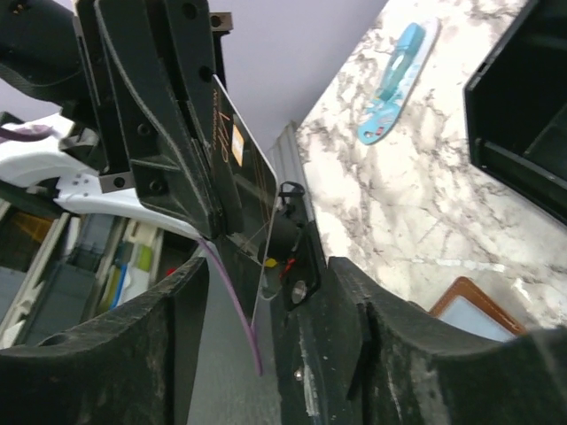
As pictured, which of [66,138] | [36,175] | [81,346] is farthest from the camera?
[36,175]

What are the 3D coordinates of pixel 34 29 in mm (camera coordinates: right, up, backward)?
(-144, 106, -222)

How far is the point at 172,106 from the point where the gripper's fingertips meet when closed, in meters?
0.083

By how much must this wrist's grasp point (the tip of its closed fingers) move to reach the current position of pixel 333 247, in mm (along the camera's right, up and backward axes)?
(67, -24, -324)

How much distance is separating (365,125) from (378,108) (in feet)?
0.089

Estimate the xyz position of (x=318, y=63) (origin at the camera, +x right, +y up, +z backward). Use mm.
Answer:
(61, 260, -670)

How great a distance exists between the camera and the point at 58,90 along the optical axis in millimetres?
237

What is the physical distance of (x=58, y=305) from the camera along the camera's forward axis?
1960 mm

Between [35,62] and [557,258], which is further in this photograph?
[557,258]

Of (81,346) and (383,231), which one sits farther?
(383,231)

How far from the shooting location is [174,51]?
0.183 m

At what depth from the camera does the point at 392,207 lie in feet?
1.327

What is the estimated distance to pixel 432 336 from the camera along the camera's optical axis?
0.230 feet

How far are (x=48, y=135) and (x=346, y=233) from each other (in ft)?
1.084

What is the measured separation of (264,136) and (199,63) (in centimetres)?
59.0

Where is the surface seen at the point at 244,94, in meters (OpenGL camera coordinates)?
(-0.072, 0.215, -0.702)

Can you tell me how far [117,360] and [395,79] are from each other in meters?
0.472

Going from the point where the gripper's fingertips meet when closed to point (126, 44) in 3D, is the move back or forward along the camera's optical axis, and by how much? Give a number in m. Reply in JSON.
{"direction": "forward", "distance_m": 0.024}

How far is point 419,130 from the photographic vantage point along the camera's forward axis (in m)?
0.411

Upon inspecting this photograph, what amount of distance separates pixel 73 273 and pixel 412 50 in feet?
7.227

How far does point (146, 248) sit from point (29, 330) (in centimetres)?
85.2

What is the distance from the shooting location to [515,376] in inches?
1.54

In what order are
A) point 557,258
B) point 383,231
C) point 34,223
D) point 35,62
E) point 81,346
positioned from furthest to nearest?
point 34,223, point 383,231, point 557,258, point 35,62, point 81,346

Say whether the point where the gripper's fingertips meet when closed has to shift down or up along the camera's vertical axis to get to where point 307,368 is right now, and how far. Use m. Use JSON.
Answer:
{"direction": "down", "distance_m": 0.155}

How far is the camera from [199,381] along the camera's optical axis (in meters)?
0.686

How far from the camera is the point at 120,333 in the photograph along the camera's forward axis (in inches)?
2.92

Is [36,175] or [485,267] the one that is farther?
[36,175]
